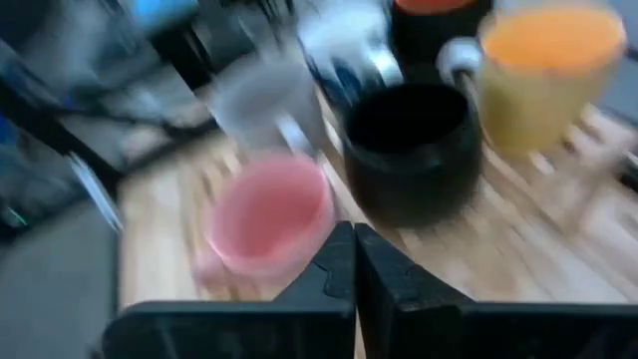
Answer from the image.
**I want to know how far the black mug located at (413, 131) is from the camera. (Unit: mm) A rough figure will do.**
271

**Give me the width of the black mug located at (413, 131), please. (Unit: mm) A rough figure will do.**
90

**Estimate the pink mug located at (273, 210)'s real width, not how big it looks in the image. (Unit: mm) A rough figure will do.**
87

